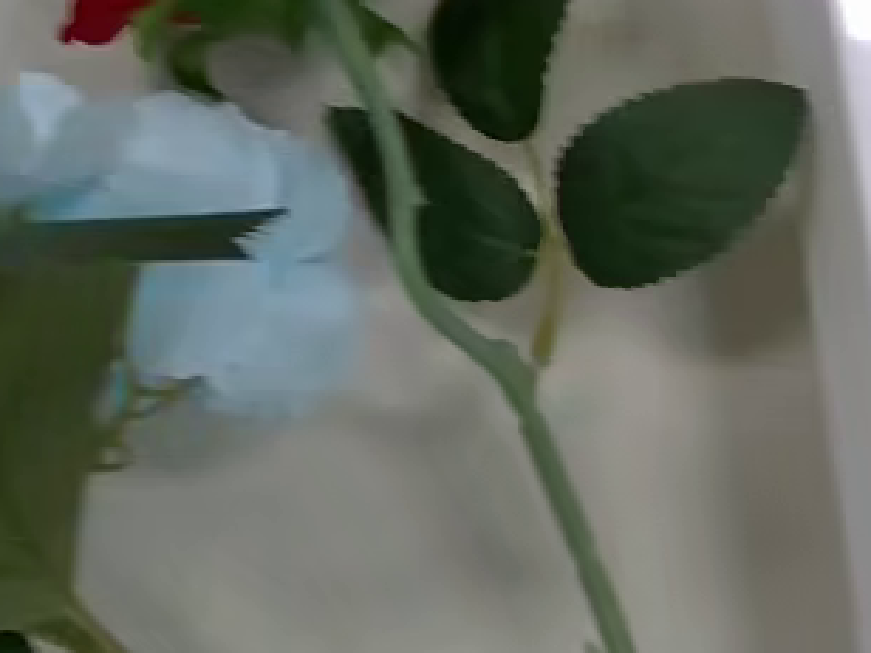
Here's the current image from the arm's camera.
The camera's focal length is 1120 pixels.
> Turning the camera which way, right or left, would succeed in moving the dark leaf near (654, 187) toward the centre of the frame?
right
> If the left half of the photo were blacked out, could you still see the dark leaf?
yes
